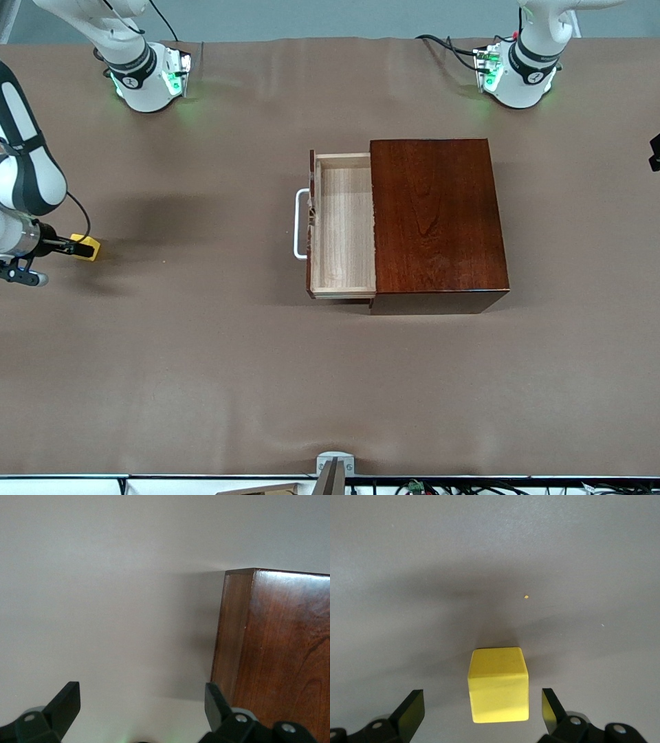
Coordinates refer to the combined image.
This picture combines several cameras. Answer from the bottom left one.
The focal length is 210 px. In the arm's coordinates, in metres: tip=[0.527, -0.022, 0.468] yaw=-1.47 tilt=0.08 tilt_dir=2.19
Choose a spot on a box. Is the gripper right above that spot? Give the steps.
Box: pixel (274, 654)
Going straight down, the gripper lands at: (163, 613)
Offset right in the picture ≈ 0.225 m
Offset up in the picture ≈ -0.056 m
Picture right, in the arm's axes = (cos(yaw), sin(yaw)) = (cos(-1.47), sin(-1.47)) = (0.101, -0.995)
Picture up, in the arm's axes = (-sin(yaw), cos(yaw)) = (0.995, 0.101)
Move = offset right × picture right + offset up × picture up = 0.225 × (0.101, -0.995) + (-0.056) × (0.995, 0.101) = (-0.033, -0.230) m
New position = tip + move = (0.527, -0.022) + (-0.033, -0.230) = (0.494, -0.252) m
Length of the move = √((-0.033)² + (-0.230)²) = 0.232 m
Lined up (within 0.02 m)? 0.232 ≥ 0.02, so no
